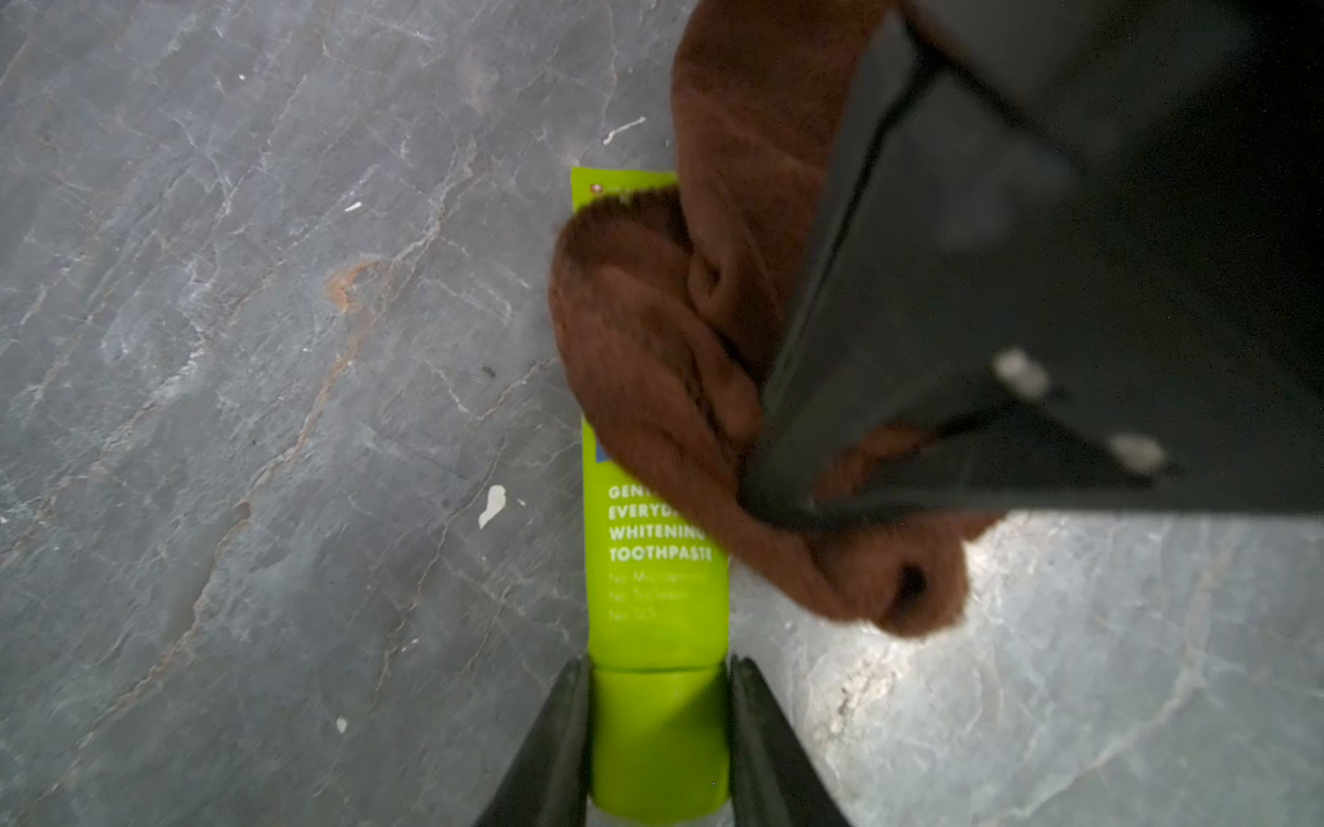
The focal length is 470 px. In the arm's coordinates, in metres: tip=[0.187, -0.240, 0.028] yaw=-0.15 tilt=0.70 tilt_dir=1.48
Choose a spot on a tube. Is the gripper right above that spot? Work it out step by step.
Tube: at (648, 608)
Spot straight below the gripper: (658, 679)
Offset right in the image ≈ -0.001 m
Offset up in the image ≈ 0.015 m
Image right, in the arm's axes = (cos(yaw), sin(yaw)) = (cos(-0.15), sin(-0.15)) = (0.989, -0.149)
Image up, in the arm's axes = (-sin(yaw), cos(yaw)) = (0.149, 0.989)
Move = offset right × image right + offset up × image up = -0.001 × (0.989, -0.149) + 0.015 × (0.149, 0.989) = (0.001, 0.015) m
Target = tip + move = (0.187, -0.240) + (0.001, 0.015) = (0.188, -0.225) m
Length of the move = √(0.001² + 0.015²) = 0.015 m
Lined up (within 0.02 m)? 0.015 < 0.02, so yes
